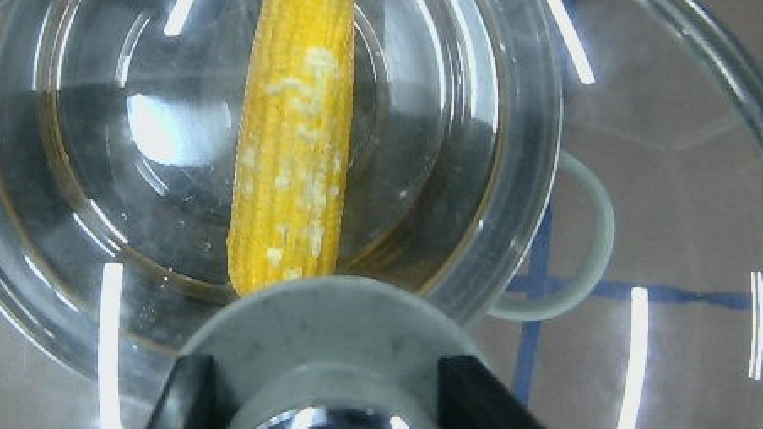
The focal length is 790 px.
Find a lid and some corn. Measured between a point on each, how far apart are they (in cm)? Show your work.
Lid: pixel (682, 347), depth ≈ 43.9 cm
Corn: pixel (296, 107), depth ≈ 33.0 cm
Difference across the image ≈ 25.8 cm
Depth difference = 43.9 − 33.0 = 10.9 cm
Total distance = √(difference across the image² + depth difference²) = √(25.8² + 10.9²) = 28.0 cm
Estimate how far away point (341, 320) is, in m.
0.15
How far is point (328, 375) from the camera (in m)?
0.14
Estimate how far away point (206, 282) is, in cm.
36.1
